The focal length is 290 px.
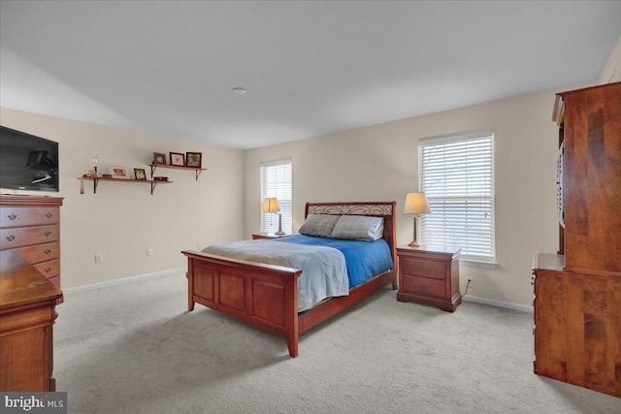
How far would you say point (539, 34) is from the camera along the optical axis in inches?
82.1

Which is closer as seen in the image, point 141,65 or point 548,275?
point 548,275

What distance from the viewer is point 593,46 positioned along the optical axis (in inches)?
88.6

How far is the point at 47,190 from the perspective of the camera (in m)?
3.13

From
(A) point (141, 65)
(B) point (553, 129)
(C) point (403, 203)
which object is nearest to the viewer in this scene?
(A) point (141, 65)

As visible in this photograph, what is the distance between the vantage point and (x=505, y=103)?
3.35m

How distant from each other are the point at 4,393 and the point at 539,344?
2.76 m

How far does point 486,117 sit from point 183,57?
131 inches

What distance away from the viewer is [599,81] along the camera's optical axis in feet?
9.20

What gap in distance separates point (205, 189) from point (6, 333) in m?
5.07

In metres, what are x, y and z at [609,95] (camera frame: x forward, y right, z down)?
(1.78, 1.84, -0.69)

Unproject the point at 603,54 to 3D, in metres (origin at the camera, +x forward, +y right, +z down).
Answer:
(2.38, 2.40, -1.25)

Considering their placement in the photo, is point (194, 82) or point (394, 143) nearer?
point (194, 82)

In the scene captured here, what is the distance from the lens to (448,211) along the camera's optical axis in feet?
12.3

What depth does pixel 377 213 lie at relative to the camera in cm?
433

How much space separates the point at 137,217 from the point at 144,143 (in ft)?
3.97

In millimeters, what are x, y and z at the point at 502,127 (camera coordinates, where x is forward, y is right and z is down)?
(3369, 2222, -923)

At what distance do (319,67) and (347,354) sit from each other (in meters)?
2.45

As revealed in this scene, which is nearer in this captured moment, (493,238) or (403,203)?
(493,238)

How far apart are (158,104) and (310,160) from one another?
8.37 ft

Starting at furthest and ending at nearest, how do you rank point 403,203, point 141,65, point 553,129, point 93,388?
point 403,203 → point 553,129 → point 141,65 → point 93,388

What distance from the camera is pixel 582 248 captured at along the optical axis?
186 centimetres

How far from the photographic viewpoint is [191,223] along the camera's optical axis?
5.43m
